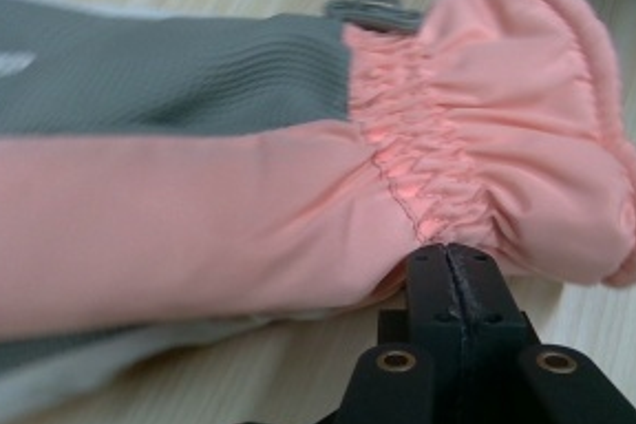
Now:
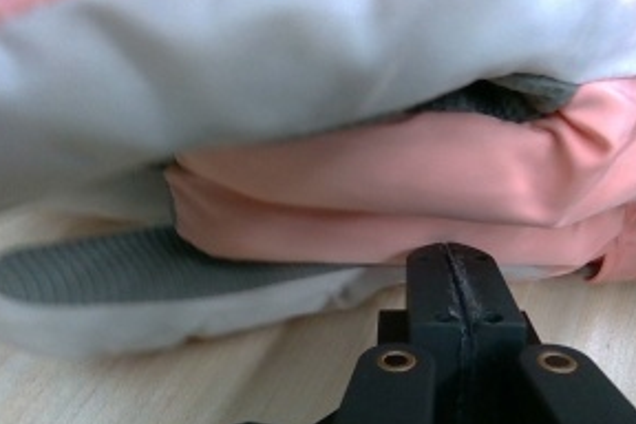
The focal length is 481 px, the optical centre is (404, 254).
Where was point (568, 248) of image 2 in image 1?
[353, 275]
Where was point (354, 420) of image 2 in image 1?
on the gripper
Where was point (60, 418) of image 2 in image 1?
out of view
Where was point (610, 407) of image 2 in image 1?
on the gripper
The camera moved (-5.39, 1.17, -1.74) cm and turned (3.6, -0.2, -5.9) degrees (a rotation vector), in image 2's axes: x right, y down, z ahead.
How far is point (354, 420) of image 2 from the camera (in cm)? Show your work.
Same point in image 1: it moves with the camera, so can't triangulate
Depth by eye ~ 5.9 cm
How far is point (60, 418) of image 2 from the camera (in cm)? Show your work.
Same point in image 1: out of view, so can't triangulate
Depth by eye ~ 10.8 cm
